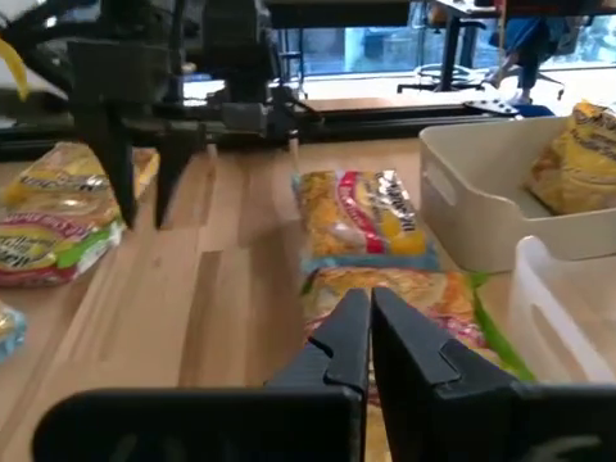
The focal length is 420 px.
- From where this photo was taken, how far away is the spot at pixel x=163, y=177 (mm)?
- Approximately 320 mm.
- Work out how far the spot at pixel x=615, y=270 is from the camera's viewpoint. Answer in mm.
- Approximately 344 mm.
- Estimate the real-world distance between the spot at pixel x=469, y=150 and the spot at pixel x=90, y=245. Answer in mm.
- Approximately 367 mm.
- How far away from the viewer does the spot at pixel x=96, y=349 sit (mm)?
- Approximately 305 mm.
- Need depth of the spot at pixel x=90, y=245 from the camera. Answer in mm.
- Approximately 365 mm.
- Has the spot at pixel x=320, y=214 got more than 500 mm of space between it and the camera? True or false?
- False.
